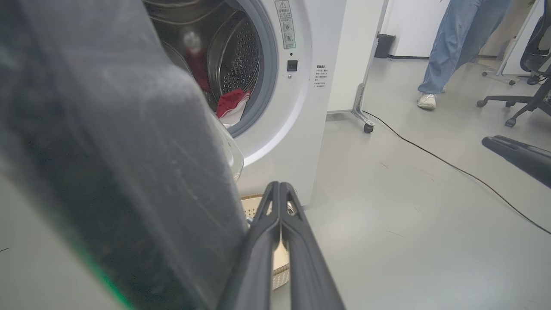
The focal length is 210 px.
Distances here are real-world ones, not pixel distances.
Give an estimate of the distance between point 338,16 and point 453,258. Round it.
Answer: ~74 cm
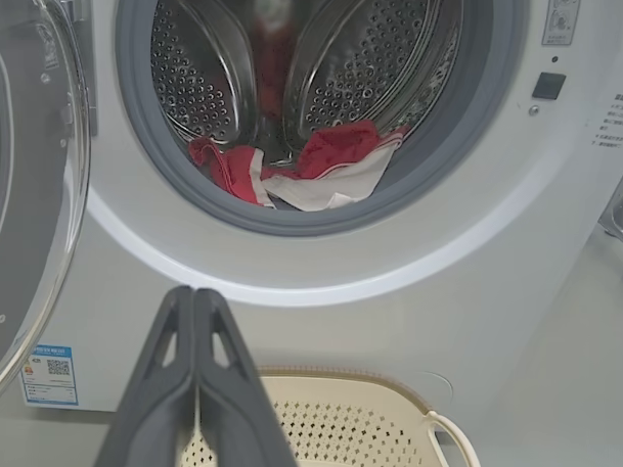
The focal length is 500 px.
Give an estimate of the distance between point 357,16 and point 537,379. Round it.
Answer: ~63 cm
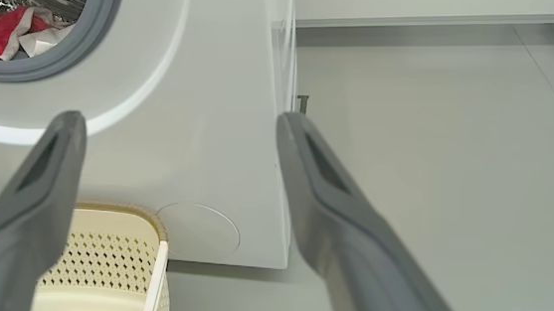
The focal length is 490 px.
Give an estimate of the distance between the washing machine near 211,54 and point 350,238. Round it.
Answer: ~36 cm
